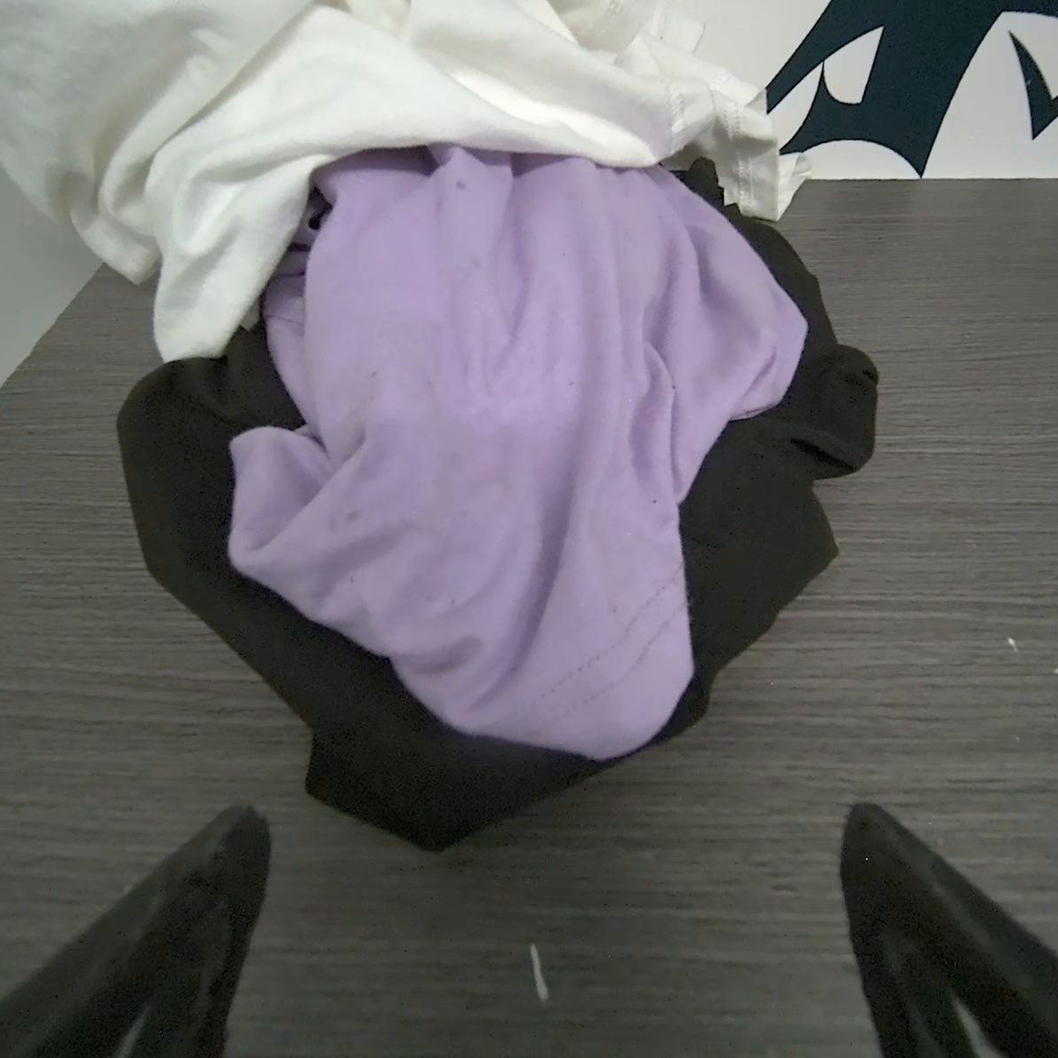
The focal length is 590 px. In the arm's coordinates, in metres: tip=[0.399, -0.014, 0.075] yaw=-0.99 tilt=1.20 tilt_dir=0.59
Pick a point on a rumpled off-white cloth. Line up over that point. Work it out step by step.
Rumpled off-white cloth: pixel (273, 137)
Spot straight below the gripper: (545, 927)
Error right in the picture ≈ -0.081 m
Error up in the picture ≈ 0.176 m
Picture right, in the arm's axes = (cos(yaw), sin(yaw)) = (cos(-0.99), sin(-0.99)) = (0.549, -0.836)
Picture up, in the arm's axes = (-sin(yaw), cos(yaw)) = (0.836, 0.549)
Move = error right · picture right + error up · picture up = -0.081 · (0.549, -0.836) + 0.176 · (0.836, 0.549) = (0.103, 0.164) m
Target = tip + move = (0.399, -0.014) + (0.103, 0.164) = (0.502, 0.150) m
Length of the move = √(0.103² + 0.164²) = 0.194 m
Already lined up (within 0.02 m)? 0.194 ≥ 0.02, so no
